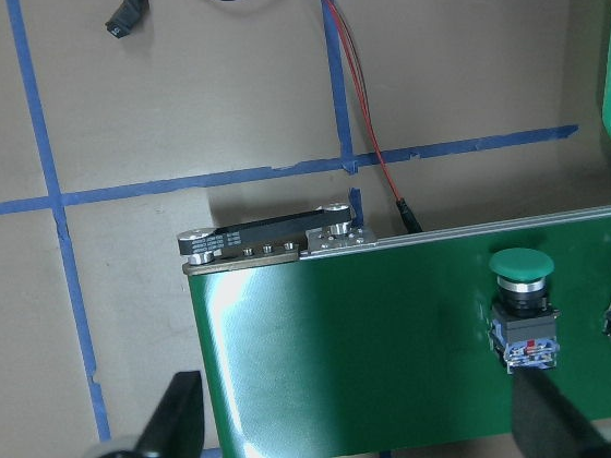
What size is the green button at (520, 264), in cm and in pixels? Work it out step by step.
True span ≈ 3.8 cm
Endpoints: (490, 264), (553, 264)
Span in the image = 553 - 490 = 63 px
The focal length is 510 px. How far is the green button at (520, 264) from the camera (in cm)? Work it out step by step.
Depth = focal length * true span / span in the image = 510 * 3.8 / 63 = 30.8 cm
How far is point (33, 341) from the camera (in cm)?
42.4
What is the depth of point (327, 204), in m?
0.409
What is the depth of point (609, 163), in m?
0.407
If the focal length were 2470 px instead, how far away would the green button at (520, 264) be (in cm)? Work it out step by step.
Depth = focal length * true span / span in the image = 2470 * 3.8 / 63 = 149.0 cm
